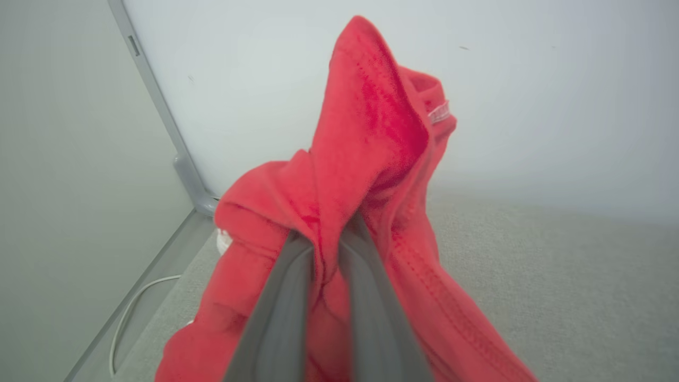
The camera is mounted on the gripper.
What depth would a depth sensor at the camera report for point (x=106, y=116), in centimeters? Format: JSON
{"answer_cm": 46.2}

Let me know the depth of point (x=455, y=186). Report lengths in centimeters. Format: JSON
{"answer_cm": 51.7}

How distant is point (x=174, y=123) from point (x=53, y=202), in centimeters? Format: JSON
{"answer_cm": 31.8}

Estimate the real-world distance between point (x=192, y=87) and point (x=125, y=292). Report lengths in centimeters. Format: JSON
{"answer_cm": 49.3}

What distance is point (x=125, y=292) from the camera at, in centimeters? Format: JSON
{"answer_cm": 57.6}

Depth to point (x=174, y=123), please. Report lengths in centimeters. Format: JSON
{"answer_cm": 65.9}

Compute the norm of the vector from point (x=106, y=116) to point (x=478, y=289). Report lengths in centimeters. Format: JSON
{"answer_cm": 64.7}

